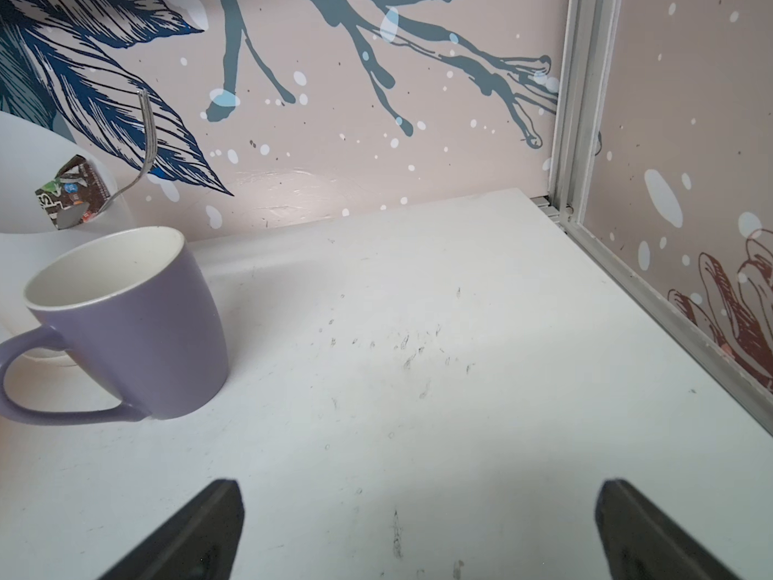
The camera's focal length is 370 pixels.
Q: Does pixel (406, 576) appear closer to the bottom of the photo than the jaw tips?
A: yes
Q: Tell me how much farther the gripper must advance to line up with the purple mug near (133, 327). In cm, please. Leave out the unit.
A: 11.1
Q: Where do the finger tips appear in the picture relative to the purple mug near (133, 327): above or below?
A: below
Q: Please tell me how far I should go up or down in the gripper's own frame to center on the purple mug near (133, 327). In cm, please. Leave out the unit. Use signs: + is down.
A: 2.3
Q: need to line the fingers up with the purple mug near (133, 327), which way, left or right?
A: left
